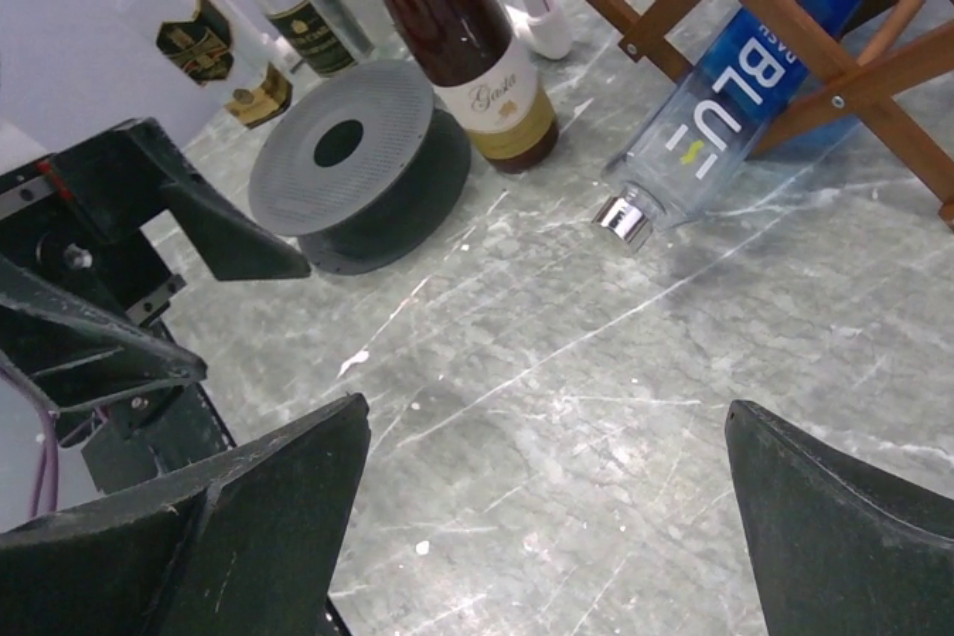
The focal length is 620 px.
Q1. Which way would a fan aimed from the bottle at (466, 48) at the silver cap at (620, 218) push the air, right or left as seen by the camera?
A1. right

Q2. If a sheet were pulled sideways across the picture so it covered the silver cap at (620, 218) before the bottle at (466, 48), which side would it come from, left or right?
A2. right

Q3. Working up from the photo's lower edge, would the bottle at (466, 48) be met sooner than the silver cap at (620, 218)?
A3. no

